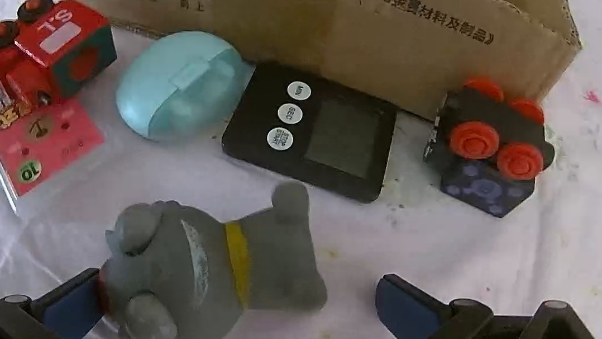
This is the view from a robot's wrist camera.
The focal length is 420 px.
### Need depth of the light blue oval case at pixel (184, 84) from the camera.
That's 16.5 cm.

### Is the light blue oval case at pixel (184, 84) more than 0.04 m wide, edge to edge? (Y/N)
Y

